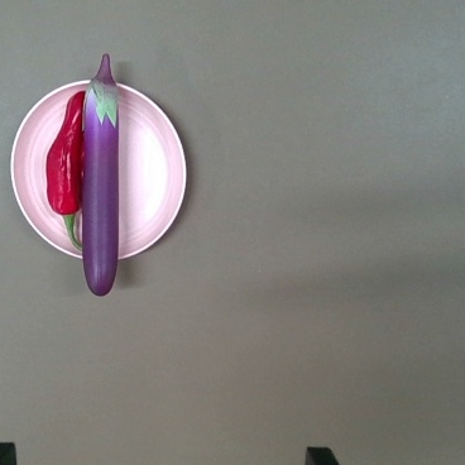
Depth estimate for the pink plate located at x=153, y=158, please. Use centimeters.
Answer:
About 56.0 cm
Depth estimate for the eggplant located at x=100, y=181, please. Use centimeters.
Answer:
About 51.6 cm
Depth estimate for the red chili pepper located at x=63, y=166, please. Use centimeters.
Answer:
About 52.8 cm
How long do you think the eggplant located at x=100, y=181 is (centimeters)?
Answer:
About 24.4 cm
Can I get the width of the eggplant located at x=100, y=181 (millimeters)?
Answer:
About 36 mm
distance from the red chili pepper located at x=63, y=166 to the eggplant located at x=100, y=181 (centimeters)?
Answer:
About 4.8 cm
